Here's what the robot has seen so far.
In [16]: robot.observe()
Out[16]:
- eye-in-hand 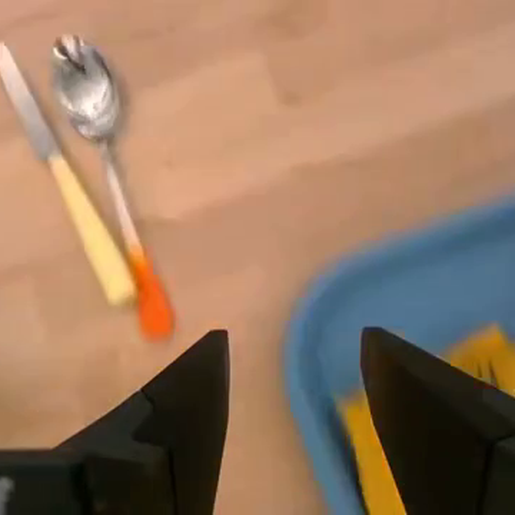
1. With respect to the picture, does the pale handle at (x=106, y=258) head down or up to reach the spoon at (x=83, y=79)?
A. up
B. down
A. up
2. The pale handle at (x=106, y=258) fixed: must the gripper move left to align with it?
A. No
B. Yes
B. Yes
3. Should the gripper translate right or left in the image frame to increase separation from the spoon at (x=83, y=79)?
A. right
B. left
A. right
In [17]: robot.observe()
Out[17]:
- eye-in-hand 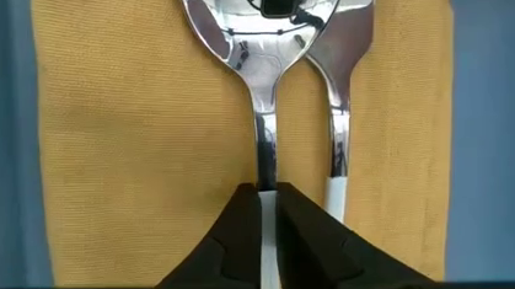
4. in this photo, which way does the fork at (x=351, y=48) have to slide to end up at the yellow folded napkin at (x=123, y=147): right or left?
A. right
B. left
B. left
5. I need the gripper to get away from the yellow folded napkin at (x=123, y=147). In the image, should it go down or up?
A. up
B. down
B. down
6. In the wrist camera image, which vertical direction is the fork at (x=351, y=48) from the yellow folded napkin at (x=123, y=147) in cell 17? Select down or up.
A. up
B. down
A. up
